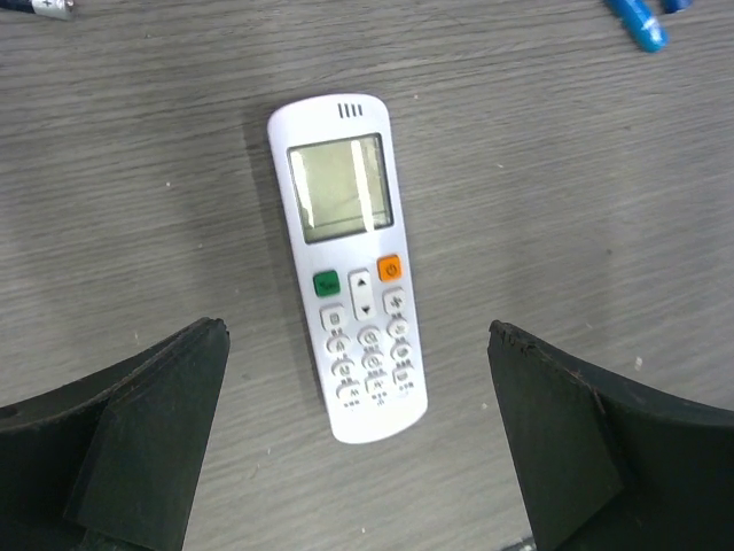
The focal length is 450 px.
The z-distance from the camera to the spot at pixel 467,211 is 21.2 centimetres.
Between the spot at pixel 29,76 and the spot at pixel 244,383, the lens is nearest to the spot at pixel 29,76.
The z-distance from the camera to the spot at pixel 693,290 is 27.8 centimetres.
